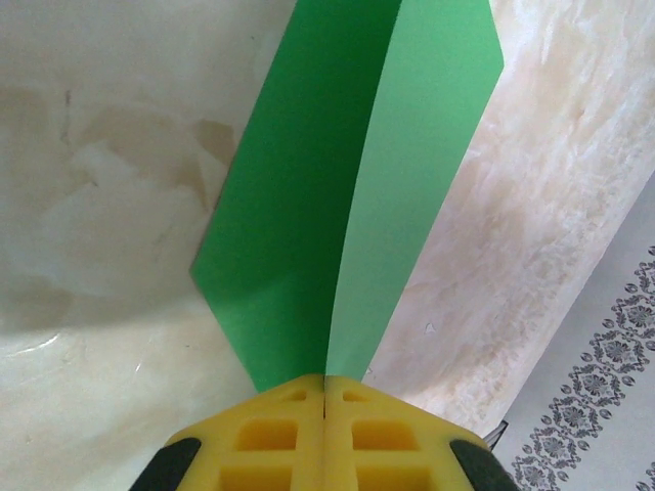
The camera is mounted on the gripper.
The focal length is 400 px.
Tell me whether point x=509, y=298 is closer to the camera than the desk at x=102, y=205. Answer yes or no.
No
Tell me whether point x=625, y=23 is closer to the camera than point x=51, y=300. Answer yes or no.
No
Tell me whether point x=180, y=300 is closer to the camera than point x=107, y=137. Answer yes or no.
No
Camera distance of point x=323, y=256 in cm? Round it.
10 cm
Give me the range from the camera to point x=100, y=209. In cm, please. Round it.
8 cm
